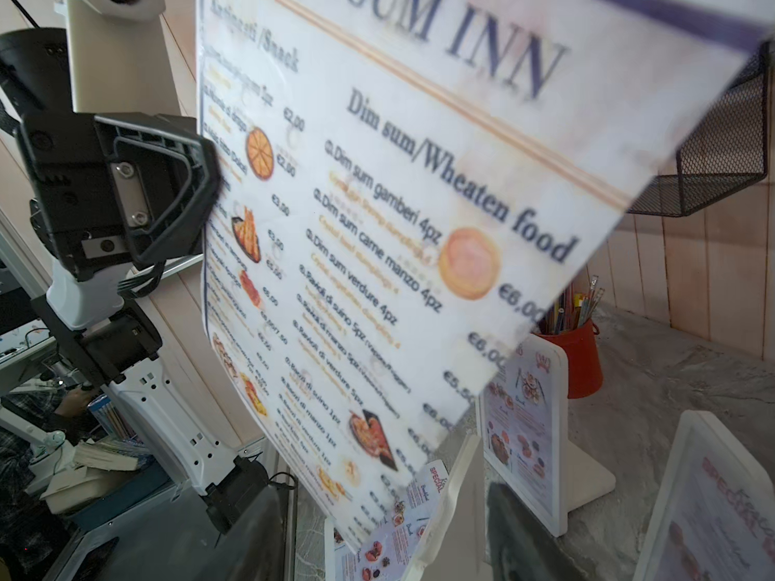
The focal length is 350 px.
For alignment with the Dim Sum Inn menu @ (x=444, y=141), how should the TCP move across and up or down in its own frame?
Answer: Right 0.4 inches, up 3.3 inches.
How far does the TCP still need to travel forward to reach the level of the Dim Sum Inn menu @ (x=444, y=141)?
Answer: 0.8 inches.
